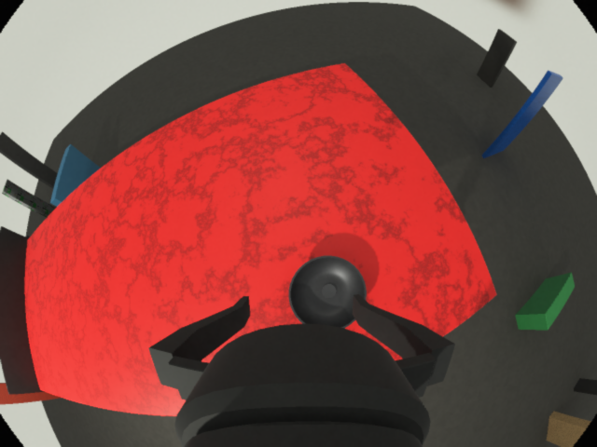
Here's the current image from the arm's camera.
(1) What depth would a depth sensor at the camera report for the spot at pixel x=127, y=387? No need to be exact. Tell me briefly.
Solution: Maybe 279 millimeters.
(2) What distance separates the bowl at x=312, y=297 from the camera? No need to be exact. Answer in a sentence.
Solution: It's about 324 millimeters away.
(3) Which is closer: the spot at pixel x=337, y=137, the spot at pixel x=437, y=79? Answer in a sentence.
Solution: The nearer one is the spot at pixel x=337, y=137.
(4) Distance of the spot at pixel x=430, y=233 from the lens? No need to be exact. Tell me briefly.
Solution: Somewhere near 342 millimeters.
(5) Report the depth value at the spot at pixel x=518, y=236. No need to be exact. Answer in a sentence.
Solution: The spot at pixel x=518, y=236 sits about 1080 millimeters away.
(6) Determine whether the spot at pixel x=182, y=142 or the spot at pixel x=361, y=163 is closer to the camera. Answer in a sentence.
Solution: Pretty sure it's the spot at pixel x=361, y=163.
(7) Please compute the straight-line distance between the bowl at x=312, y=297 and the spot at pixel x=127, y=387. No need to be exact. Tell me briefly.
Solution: 471 millimeters
